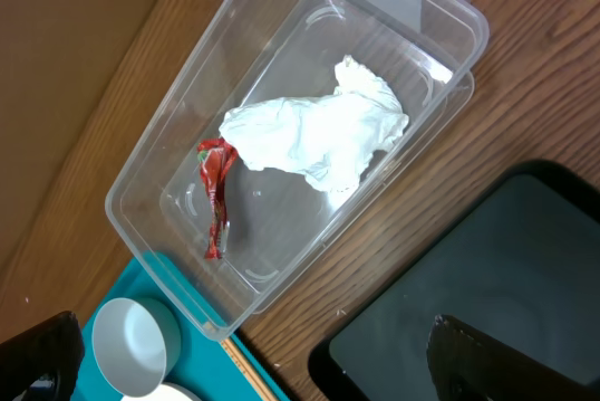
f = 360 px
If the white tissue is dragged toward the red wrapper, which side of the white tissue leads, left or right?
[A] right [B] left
B
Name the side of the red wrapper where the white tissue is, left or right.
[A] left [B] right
B
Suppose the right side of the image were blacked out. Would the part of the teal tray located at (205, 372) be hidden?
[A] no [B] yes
A
